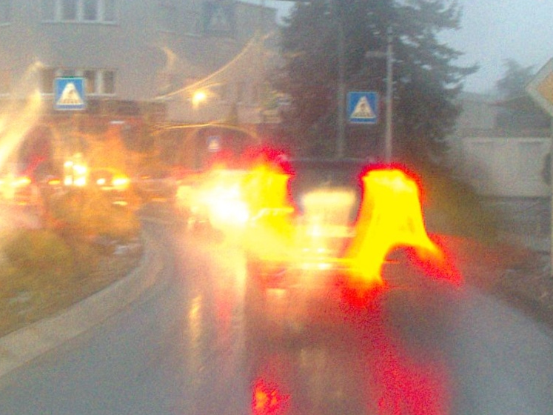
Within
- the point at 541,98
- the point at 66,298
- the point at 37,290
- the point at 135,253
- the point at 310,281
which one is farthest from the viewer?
the point at 135,253

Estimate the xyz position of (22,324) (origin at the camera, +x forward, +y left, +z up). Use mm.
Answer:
(10344, 2221, -977)

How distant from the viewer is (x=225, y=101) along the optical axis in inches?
2787

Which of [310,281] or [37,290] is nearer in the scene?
[37,290]

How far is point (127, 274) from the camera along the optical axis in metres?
15.5

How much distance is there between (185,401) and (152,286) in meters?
7.33

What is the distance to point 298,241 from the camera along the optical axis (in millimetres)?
12562

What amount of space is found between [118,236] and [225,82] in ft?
170

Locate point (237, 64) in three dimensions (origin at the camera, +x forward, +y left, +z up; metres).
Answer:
(71.69, 2.35, 8.20)

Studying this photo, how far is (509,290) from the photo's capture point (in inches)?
614

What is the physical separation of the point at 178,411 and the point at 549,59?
1057 centimetres

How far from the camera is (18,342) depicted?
31.1 ft

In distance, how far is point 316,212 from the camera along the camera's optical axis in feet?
41.4

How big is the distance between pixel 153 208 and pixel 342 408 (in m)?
17.7

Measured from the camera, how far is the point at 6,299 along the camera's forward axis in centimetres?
1037

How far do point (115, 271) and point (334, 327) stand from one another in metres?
4.01

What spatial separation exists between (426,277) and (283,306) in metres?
1.49

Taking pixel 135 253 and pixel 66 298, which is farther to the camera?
pixel 135 253

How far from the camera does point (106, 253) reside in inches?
681

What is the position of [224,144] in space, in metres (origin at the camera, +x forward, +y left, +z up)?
(62.90, 2.75, 3.16)

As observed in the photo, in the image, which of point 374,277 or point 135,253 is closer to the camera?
point 374,277

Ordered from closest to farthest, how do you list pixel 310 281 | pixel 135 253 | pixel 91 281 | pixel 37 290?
pixel 37 290
pixel 310 281
pixel 91 281
pixel 135 253

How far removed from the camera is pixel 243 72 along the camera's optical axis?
236 ft
